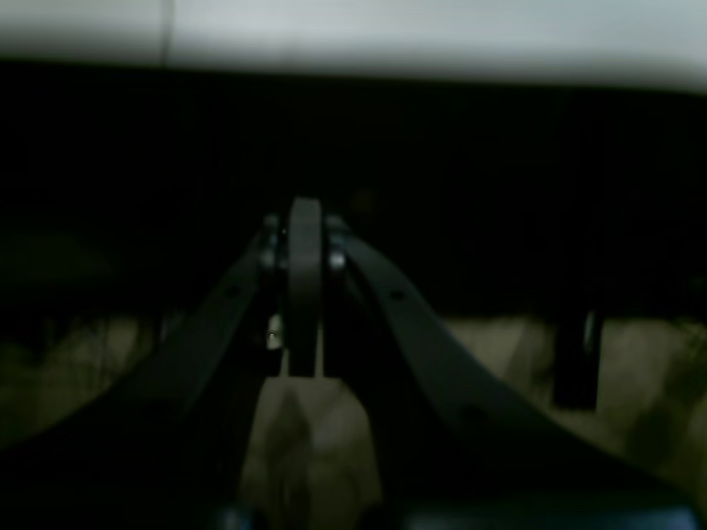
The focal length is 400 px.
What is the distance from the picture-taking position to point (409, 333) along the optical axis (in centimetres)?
7.1

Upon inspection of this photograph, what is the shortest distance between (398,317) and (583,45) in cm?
18.8

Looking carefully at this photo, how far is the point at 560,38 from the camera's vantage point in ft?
0.629

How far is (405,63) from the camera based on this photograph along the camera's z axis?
18.0 centimetres

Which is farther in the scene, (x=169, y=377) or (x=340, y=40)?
(x=340, y=40)

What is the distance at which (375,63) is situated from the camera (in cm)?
17.8

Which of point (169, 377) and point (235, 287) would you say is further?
point (235, 287)

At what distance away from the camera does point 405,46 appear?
178 mm

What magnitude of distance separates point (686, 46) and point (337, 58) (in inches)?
6.50

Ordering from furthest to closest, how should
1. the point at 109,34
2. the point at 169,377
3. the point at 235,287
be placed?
1. the point at 109,34
2. the point at 235,287
3. the point at 169,377

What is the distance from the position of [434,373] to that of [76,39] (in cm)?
19.0

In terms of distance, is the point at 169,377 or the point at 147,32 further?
the point at 147,32

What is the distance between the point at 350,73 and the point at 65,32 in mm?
118

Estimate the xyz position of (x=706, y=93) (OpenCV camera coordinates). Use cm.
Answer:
(16.6, -8.2, 20.8)

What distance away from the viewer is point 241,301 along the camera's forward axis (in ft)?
0.255

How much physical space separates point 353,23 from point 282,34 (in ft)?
0.101

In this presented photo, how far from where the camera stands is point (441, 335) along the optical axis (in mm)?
72

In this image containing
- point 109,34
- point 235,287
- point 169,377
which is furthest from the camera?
point 109,34

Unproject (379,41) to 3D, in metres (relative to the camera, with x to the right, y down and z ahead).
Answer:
(0.011, -0.096, 0.176)

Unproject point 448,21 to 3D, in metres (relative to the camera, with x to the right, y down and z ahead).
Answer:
(0.041, -0.107, 0.182)

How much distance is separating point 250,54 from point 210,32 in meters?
0.018

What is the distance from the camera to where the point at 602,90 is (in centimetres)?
20.1

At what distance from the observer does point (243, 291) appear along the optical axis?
0.265 feet
